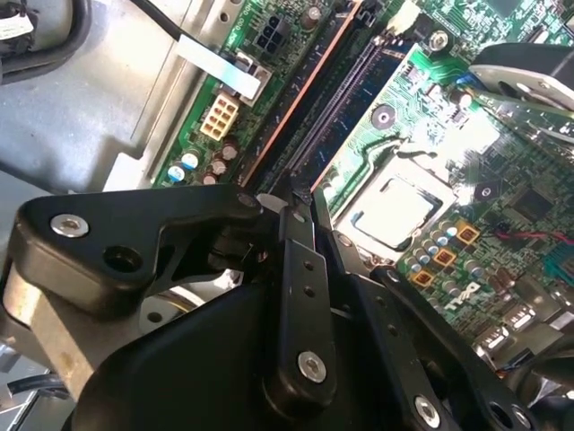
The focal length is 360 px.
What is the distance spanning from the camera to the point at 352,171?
18.5 centimetres

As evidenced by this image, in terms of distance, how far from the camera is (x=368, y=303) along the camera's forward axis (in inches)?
3.54

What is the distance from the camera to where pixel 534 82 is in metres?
0.110

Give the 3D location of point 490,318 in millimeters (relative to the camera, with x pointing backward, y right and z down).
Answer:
(-243, 141, 72)

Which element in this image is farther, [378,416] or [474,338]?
[474,338]

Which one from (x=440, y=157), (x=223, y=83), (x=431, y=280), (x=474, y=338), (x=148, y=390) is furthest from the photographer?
(x=474, y=338)

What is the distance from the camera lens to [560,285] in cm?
20.9

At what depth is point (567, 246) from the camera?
0.213 m

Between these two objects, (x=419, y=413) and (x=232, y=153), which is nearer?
(x=419, y=413)

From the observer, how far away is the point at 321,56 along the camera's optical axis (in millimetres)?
134

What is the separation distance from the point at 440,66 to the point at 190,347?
0.530 feet

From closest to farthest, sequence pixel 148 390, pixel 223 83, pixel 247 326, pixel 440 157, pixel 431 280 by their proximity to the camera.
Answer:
pixel 148 390 → pixel 247 326 → pixel 223 83 → pixel 440 157 → pixel 431 280

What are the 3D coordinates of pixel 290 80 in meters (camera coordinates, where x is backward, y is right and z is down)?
(-0.159, 0.002, -0.060)

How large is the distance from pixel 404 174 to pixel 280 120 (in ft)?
0.248

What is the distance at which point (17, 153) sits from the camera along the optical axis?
0.622 ft

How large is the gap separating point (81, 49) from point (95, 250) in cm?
14.4

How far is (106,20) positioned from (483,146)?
194 mm

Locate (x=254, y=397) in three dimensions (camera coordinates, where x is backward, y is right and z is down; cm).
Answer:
(-6.1, -0.5, 3.2)

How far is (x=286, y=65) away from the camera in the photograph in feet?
0.518

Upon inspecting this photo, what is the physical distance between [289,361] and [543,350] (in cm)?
18.9

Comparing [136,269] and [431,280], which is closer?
[136,269]

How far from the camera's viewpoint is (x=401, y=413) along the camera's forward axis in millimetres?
62

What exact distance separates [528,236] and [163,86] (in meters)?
0.223
